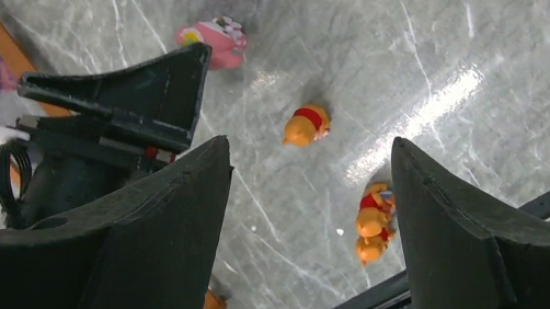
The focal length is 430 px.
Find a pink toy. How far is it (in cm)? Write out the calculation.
Location: (220, 32)
Edges: (207, 22), (219, 69)
Apparent span = √((219 - 207)² + (69 - 22)²) = 49 px
True span ≈ 3.9 cm
Depth = focal length × true span / apparent span = 430 × 3.9 / 49 = 34.2 cm
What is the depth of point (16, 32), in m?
0.489
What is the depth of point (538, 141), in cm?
33.6
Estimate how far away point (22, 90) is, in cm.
23.5
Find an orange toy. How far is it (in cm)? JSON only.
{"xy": [308, 125], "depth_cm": 36.2}
